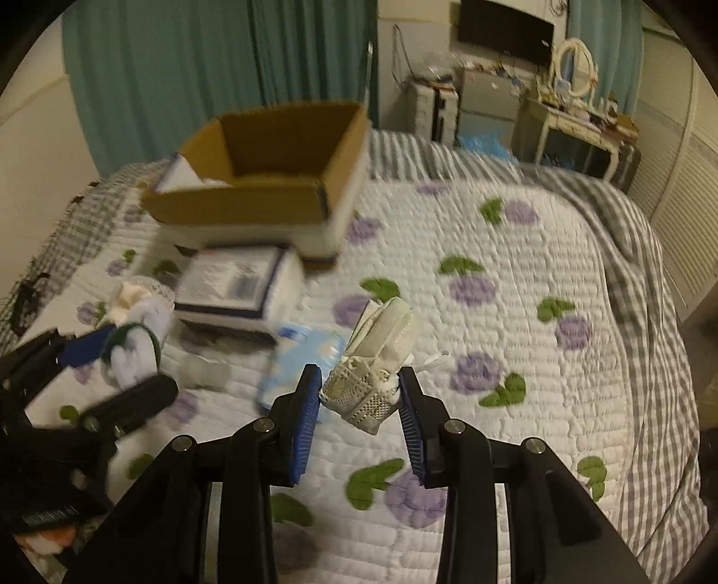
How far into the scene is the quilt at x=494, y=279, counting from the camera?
approx. 25.4cm

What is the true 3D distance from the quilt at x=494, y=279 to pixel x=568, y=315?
approx. 8.9cm

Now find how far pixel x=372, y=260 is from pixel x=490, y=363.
approx. 15.2cm

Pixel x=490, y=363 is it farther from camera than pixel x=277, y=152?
no

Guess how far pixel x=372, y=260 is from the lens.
approx. 28.1cm

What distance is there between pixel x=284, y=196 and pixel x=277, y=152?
approx. 20.6cm

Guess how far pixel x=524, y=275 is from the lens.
approx. 24.8cm

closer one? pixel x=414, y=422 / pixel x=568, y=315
pixel x=414, y=422

